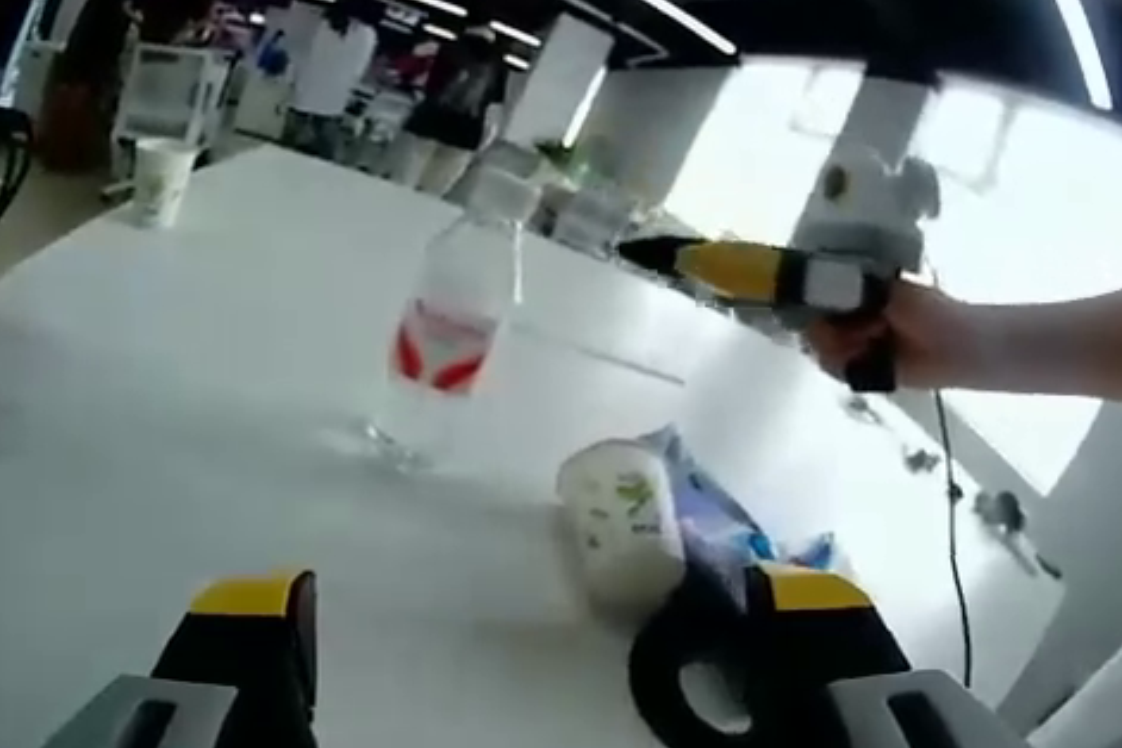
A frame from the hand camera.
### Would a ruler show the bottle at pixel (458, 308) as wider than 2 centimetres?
Yep.

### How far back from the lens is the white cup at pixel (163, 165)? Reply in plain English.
From the viewpoint of this photo, the white cup at pixel (163, 165) is 38.3 centimetres away.

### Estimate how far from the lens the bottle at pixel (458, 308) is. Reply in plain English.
Measured from the camera, the bottle at pixel (458, 308) is 24.7 centimetres away.

